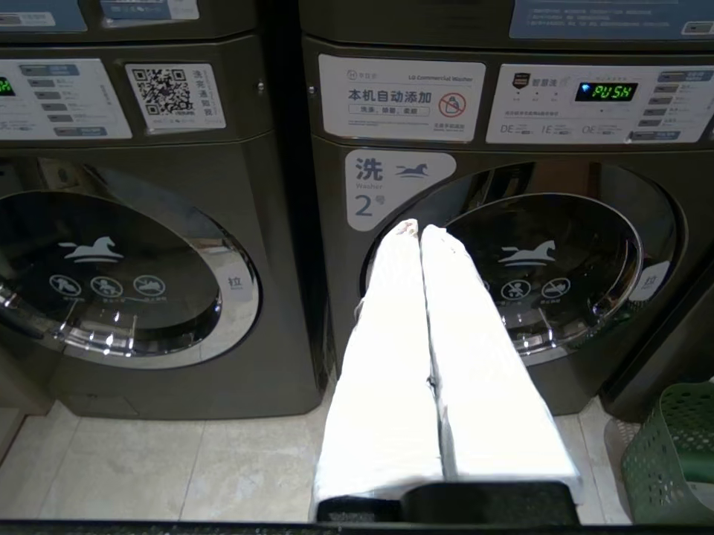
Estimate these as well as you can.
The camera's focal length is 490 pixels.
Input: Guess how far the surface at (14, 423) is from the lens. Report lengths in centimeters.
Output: 128.9 centimeters.
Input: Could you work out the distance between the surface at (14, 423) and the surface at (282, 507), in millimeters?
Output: 737 millimeters.
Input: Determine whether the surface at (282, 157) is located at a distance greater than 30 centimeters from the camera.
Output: Yes.
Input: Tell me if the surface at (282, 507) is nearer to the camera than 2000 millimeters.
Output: Yes.
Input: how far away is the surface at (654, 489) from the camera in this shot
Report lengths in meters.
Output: 1.000 meters.
